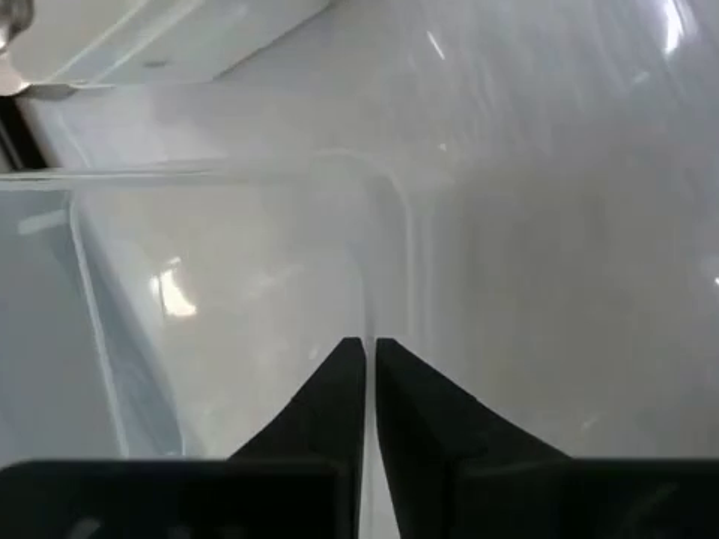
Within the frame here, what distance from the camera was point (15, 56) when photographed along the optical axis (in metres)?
0.197

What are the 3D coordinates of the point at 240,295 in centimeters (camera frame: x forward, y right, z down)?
(31.1, -7.8, 1.7)

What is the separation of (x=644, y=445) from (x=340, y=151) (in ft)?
0.683

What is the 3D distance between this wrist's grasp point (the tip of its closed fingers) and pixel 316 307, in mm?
183

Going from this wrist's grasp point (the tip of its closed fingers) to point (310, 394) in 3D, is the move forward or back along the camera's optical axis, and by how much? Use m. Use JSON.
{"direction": "back", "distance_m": 0.034}

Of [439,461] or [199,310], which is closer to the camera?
[439,461]

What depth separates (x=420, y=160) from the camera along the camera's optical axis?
0.247 metres

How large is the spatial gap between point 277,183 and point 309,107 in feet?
0.154

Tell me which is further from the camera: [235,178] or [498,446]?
[235,178]

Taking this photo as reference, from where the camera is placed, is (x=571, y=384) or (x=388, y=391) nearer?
(x=388, y=391)

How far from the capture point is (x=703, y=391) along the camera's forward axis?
0.223 m

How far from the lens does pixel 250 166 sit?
0.286m

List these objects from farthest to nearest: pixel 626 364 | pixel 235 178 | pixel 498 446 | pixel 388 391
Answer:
pixel 235 178 > pixel 626 364 > pixel 388 391 > pixel 498 446

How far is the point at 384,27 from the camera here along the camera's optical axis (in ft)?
0.782

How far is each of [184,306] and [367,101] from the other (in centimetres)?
18.8

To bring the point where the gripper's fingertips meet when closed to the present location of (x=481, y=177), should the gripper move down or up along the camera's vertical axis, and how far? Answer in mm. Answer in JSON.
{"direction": "up", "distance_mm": 64}

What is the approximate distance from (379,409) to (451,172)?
0.172m

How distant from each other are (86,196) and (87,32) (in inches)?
7.79

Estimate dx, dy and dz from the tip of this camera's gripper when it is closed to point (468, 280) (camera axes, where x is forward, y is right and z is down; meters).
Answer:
(0.143, 0.053, -0.014)

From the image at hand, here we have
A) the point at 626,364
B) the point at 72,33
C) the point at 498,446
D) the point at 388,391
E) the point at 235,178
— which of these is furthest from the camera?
the point at 235,178

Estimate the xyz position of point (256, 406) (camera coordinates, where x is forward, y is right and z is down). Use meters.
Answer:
(0.328, -0.071, 0.094)

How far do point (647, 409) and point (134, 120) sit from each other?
33.7cm

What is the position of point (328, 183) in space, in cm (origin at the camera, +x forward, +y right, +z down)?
(26.9, -1.7, -4.8)

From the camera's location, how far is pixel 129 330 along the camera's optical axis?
0.360 m

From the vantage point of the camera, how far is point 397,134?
0.816 ft

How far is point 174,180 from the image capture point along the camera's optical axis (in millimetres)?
310

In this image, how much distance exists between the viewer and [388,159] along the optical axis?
0.831ft
